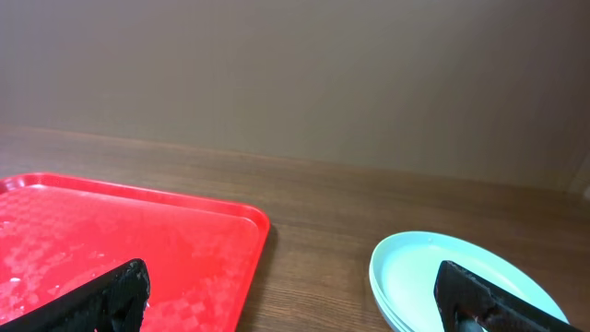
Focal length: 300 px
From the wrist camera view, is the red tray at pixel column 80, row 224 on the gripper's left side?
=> Yes.
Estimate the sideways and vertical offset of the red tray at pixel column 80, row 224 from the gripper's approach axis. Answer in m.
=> It's 0.273 m left and 0.156 m down.
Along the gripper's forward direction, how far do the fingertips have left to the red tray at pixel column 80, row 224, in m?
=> Around 0.240 m forward.
